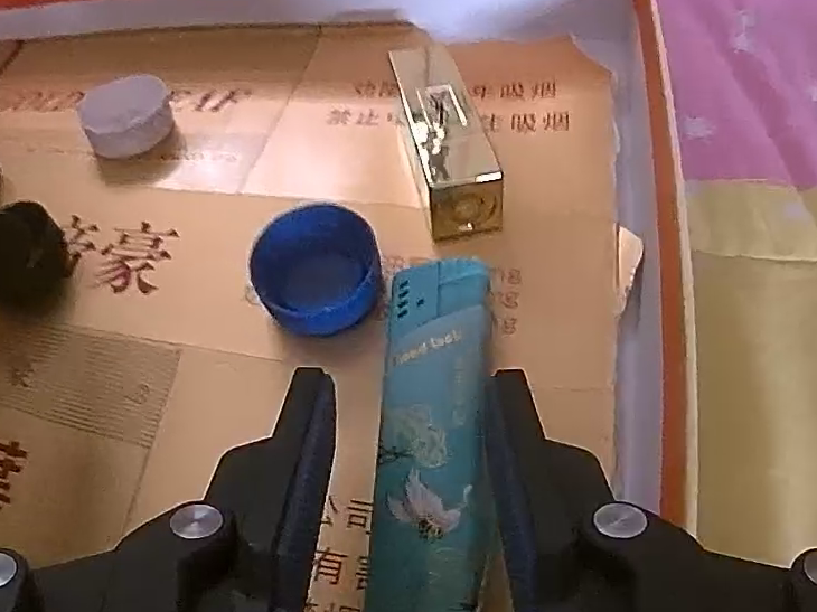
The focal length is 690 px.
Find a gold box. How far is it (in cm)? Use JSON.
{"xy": [447, 142], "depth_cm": 16.9}
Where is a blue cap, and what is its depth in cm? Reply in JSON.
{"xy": [315, 267], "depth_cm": 16.2}
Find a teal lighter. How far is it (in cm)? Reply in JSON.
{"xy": [432, 440], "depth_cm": 12.7}
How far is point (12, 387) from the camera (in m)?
0.156
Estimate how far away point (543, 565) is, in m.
0.072
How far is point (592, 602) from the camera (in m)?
0.068
